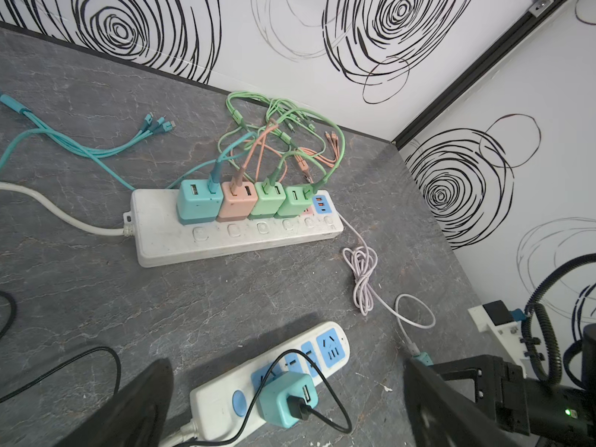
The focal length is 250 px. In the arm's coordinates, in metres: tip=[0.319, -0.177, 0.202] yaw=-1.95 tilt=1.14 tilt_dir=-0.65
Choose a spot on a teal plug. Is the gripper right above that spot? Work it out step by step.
Teal plug: pixel (294, 384)
Spot straight below the gripper: (181, 391)
Error right in the image ~ 0.078 m
Error up in the image ~ 0.003 m
Image right, in the arm's axes = (cos(yaw), sin(yaw)) = (cos(-1.95), sin(-1.95)) = (-0.370, -0.929)
Image up, in the arm's axes = (-sin(yaw), cos(yaw)) = (0.929, -0.370)
Move = error right * image right + error up * image up = 0.078 * (-0.370, -0.929) + 0.003 * (0.929, -0.370) = (-0.026, -0.074) m
New position = tip + move = (0.319, -0.177) + (-0.026, -0.074) = (0.293, -0.251) m
Length of the move = sqrt((-0.026)**2 + (-0.074)**2) = 0.078 m
Lined up (within 0.02 m)? 0.078 >= 0.02, so no
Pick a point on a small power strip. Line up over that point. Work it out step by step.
Small power strip: pixel (170, 243)
Spot straight below the gripper: (181, 391)
Error right in the image ~ -0.046 m
Error up in the image ~ 0.123 m
Image right, in the arm's axes = (cos(yaw), sin(yaw)) = (cos(-1.95), sin(-1.95)) = (-0.370, -0.929)
Image up, in the arm's axes = (-sin(yaw), cos(yaw)) = (0.929, -0.370)
Move = error right * image right + error up * image up = -0.046 * (-0.370, -0.929) + 0.123 * (0.929, -0.370) = (0.131, -0.003) m
New position = tip + move = (0.319, -0.177) + (0.131, -0.003) = (0.450, -0.180) m
Length of the move = sqrt(0.131**2 + (-0.003)**2) = 0.131 m
Lined up before moving (within 0.02 m)? 0.131 >= 0.02, so no
